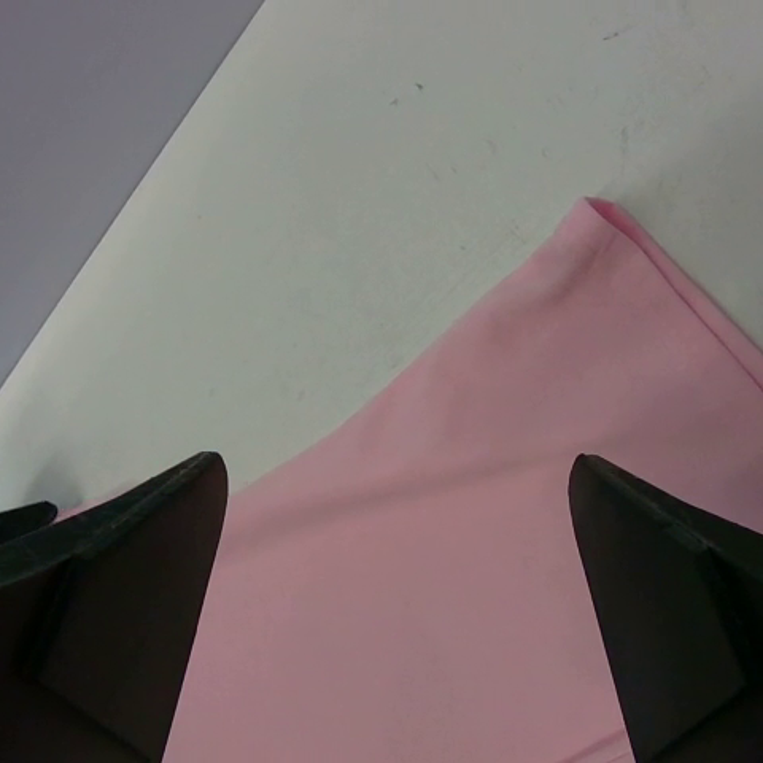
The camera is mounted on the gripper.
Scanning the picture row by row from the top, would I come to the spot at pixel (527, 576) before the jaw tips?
No.
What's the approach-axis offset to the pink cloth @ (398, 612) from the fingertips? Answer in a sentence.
In the gripper's forward direction, the gap from the tips to the pink cloth @ (398, 612) measures 24 mm.
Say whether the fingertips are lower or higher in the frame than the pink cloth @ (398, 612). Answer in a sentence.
In the frame, the fingertips appear higher than the pink cloth @ (398, 612).
